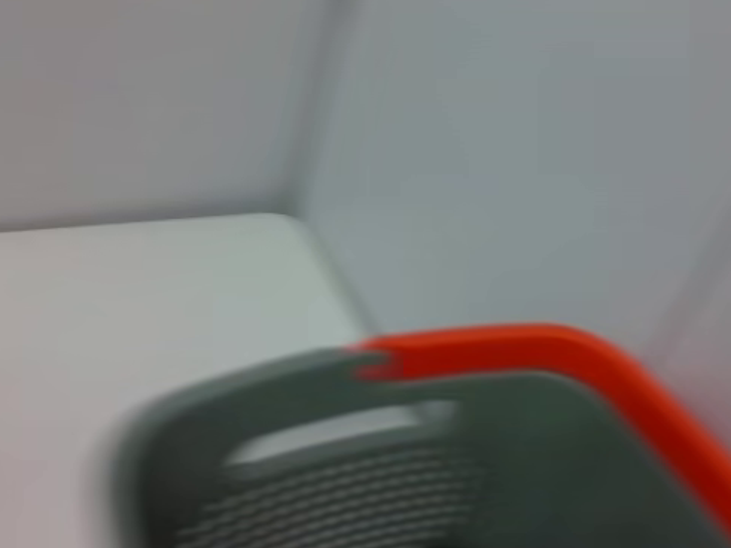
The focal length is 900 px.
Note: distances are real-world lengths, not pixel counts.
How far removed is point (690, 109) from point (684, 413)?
144 mm

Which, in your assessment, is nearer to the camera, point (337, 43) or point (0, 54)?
point (0, 54)

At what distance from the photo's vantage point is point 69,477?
551 mm

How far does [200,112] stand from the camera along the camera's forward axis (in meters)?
0.697

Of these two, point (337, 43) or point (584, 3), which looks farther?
point (337, 43)

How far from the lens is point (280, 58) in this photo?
0.688 meters

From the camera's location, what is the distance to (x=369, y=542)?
1.600 ft

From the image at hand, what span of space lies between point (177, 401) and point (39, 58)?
1.157 ft

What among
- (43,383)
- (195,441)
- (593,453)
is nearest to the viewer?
(195,441)

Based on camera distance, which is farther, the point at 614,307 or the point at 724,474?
the point at 614,307

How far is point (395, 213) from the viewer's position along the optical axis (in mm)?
678

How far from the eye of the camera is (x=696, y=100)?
16.54 inches

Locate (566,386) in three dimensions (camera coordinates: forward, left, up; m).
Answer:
(0.451, -0.101, -0.057)

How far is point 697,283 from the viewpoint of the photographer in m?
0.428

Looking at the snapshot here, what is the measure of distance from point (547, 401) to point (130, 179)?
40.2 centimetres

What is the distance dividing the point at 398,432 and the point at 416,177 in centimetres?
25.1

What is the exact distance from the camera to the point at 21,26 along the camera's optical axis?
1.976 feet

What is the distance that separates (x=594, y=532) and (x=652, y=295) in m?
0.127

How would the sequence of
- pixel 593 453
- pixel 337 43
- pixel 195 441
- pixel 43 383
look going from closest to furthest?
1. pixel 195 441
2. pixel 593 453
3. pixel 43 383
4. pixel 337 43

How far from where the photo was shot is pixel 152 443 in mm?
355

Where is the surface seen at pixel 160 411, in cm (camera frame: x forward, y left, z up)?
(36.1, 8.0, -5.4)

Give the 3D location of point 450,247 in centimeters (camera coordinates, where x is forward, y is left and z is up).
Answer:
(61.6, -5.8, 1.8)

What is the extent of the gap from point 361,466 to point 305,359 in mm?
77
